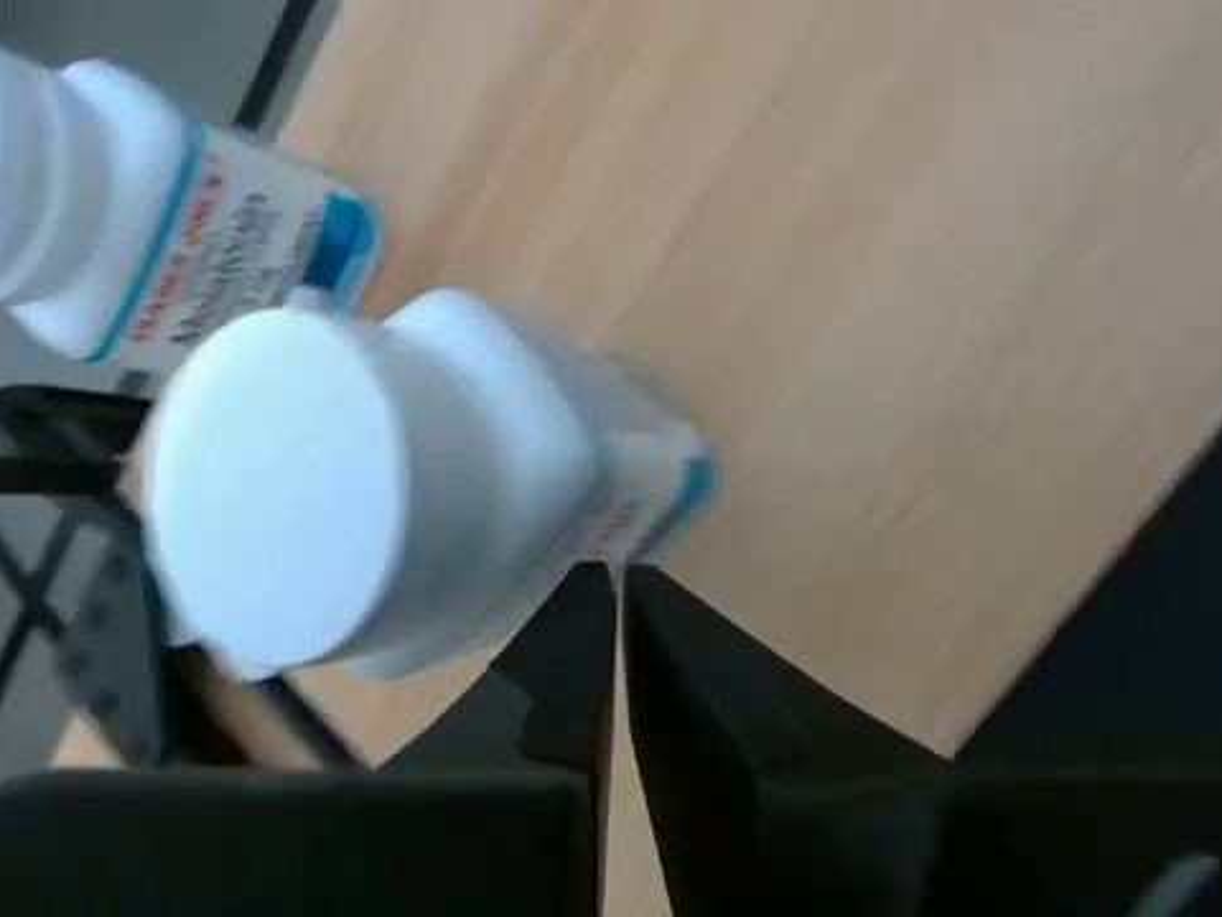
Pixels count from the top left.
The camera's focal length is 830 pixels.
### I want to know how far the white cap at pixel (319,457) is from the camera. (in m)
0.088 m.

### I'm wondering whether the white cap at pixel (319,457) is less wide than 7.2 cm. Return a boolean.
True

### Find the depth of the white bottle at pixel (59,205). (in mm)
128 mm.

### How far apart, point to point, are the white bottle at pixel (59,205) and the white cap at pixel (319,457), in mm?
77 mm.

